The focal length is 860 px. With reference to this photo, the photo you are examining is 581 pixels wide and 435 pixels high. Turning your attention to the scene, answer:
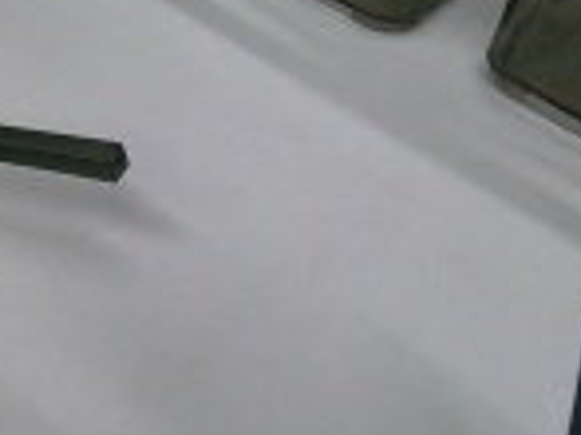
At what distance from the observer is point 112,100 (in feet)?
0.670

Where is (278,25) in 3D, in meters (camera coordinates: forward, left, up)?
(0.231, 0.004, 0.050)

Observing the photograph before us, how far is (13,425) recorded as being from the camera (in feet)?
0.469

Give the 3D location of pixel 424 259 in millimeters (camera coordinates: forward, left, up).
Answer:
(182, -26, -9)

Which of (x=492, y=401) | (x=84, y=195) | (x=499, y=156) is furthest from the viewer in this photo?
(x=499, y=156)

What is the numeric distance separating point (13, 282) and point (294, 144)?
0.237ft

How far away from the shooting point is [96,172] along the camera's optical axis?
6.70 inches

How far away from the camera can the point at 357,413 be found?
6.09 inches

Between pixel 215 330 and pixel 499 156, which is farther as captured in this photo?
pixel 499 156

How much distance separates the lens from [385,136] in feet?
0.677

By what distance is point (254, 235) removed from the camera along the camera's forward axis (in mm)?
181

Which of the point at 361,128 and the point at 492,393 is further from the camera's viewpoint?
the point at 361,128

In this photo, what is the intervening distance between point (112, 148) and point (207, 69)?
5.3 centimetres

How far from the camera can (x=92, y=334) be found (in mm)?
158

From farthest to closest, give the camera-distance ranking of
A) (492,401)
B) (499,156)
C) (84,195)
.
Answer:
(499,156), (84,195), (492,401)

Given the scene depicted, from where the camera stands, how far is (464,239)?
0.187 meters

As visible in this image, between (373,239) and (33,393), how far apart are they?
0.077 meters

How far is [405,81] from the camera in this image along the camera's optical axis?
0.723ft

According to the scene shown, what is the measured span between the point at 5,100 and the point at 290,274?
82mm

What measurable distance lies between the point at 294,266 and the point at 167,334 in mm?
31

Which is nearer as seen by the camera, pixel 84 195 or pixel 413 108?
pixel 84 195

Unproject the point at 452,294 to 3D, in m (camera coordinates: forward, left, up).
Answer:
(0.176, -0.031, -0.015)

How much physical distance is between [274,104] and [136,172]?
0.130 ft
